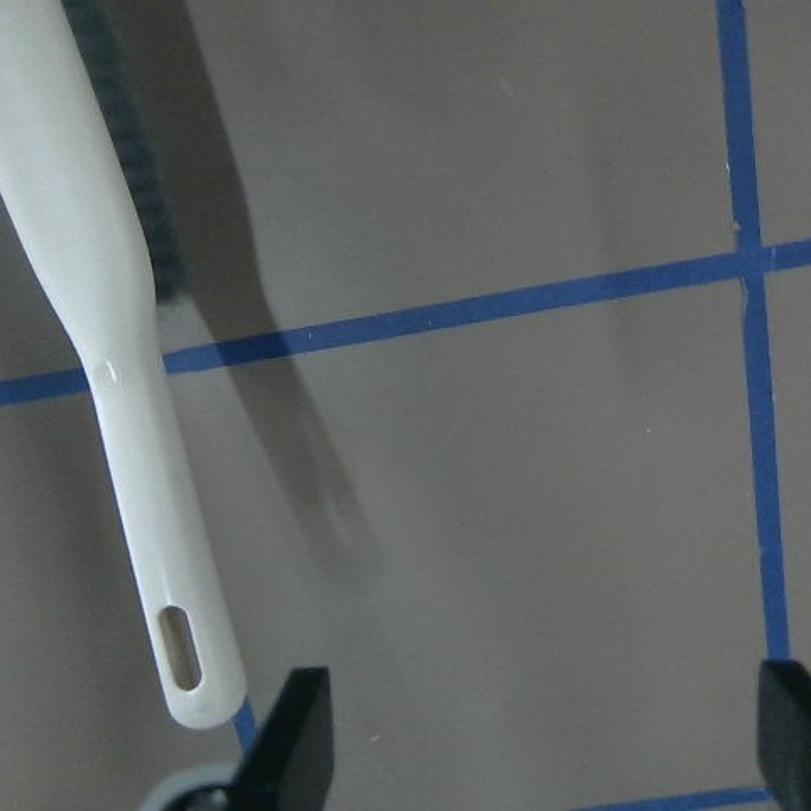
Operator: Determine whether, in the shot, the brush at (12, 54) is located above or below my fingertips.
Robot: above
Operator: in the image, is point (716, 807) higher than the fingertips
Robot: no
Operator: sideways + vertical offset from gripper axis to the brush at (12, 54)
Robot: 15.2 cm left, 15.6 cm up
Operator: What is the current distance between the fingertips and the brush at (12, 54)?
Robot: 23.4 cm
